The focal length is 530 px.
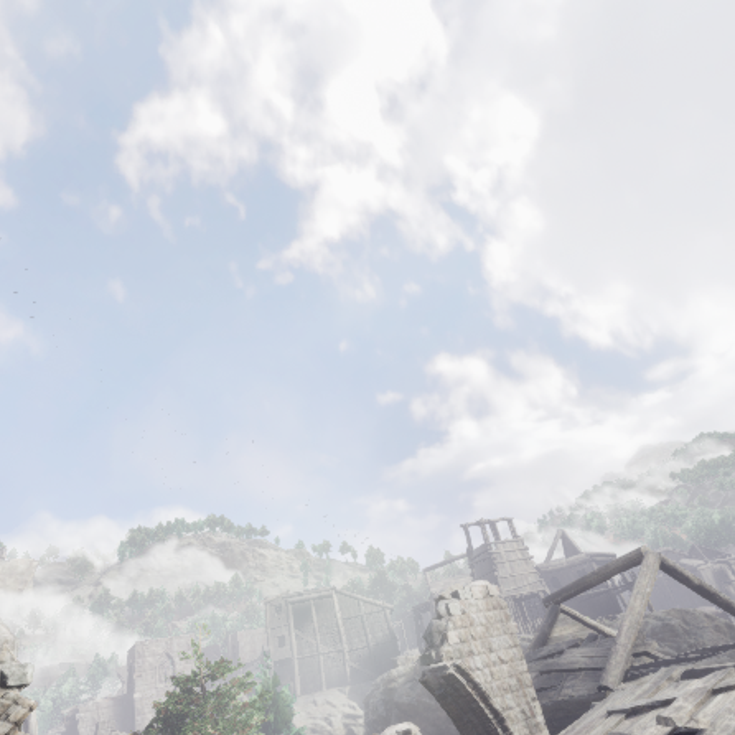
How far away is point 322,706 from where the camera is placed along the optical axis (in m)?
44.0

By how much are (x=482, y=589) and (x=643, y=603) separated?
4772mm

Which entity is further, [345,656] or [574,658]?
[345,656]

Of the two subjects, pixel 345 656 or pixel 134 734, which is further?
pixel 345 656

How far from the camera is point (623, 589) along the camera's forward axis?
156 feet

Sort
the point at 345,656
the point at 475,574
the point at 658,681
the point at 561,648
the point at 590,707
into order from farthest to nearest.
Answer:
the point at 345,656
the point at 475,574
the point at 561,648
the point at 590,707
the point at 658,681

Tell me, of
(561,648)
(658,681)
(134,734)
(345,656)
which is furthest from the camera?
(345,656)

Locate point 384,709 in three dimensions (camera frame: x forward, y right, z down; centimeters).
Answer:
(2924, 89, 1909)

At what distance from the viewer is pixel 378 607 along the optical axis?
2135 inches

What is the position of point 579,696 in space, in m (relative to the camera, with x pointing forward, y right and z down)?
(13.36, 5.26, 8.29)

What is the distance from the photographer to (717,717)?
8.82 m

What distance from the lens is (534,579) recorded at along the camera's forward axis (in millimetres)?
39340

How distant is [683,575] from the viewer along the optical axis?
16.4 metres

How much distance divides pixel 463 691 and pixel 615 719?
2965mm

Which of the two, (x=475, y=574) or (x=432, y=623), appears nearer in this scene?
(x=432, y=623)

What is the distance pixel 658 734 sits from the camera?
9032 millimetres

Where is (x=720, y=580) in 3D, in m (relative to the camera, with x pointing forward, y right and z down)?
(73.58, 48.12, 29.55)

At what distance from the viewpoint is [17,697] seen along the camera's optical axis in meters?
6.52

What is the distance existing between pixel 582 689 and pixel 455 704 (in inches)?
167

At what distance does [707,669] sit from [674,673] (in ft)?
7.46

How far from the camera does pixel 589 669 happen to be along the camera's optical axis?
14.3m

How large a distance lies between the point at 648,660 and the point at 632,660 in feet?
26.9

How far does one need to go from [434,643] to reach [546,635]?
8.22 m
